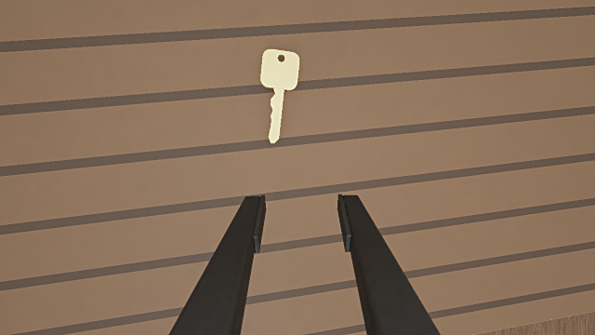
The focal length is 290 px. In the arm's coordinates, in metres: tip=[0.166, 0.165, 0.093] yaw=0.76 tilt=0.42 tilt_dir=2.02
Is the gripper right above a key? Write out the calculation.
Key: pixel (279, 82)
Going straight down, the gripper lands at: (290, 183)
Error right in the picture ≈ -0.005 m
Error up in the picture ≈ 0.056 m
Picture right, in the arm's axes = (cos(yaw), sin(yaw)) = (cos(0.76), sin(0.76)) = (0.725, 0.689)
Picture up, in the arm's axes = (-sin(yaw), cos(yaw)) = (-0.689, 0.725)
Move = error right × picture right + error up × picture up = -0.005 × (0.725, 0.689) + 0.056 × (-0.689, 0.725) = (-0.042, 0.037) m
New position = tip + move = (0.166, 0.165) + (-0.042, 0.037) = (0.124, 0.202) m
Distance to move = √((-0.042)² + 0.037²) = 0.056 m
Lined up (within 0.02 m)? 0.056 ≥ 0.02, so no
